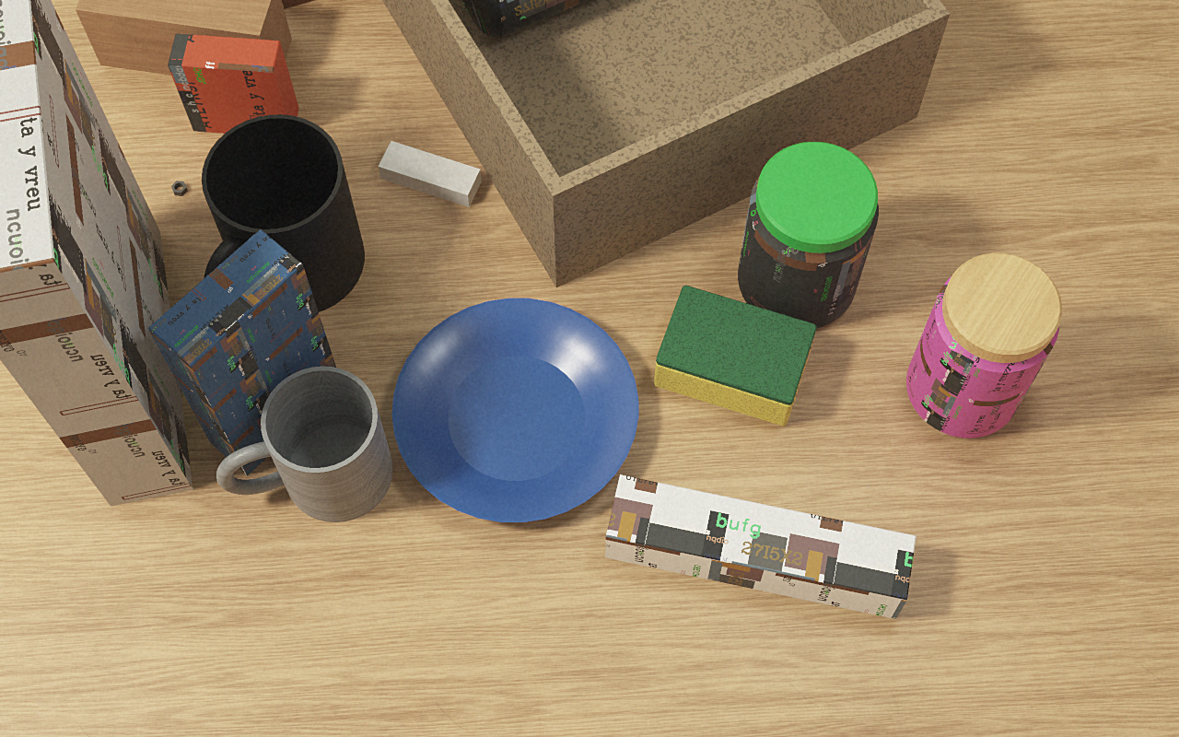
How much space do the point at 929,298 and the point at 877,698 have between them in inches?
11.27

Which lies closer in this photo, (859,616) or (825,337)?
(859,616)

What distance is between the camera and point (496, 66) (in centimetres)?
118.9

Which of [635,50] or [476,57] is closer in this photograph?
[476,57]

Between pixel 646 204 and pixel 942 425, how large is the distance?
0.804 feet

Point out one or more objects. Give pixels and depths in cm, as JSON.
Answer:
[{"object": "block", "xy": [430, 173], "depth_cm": 113.2}, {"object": "box", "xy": [242, 340], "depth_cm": 92.8}]

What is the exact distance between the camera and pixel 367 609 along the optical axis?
100.9cm

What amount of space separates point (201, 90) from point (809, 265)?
44.5cm

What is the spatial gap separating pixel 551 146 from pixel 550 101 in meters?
0.04

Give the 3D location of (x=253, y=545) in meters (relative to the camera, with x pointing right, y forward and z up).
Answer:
(-0.216, 1.027, -0.114)

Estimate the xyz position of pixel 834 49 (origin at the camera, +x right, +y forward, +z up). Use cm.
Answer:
(18.3, 119.6, 23.9)

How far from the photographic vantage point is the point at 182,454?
103.2cm

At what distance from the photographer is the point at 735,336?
1048 millimetres

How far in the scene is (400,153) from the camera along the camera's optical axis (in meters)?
1.14

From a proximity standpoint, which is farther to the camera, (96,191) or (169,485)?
(169,485)

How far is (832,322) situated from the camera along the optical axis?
1.10 meters

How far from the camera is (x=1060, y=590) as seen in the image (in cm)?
101.4

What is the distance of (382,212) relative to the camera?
1137mm
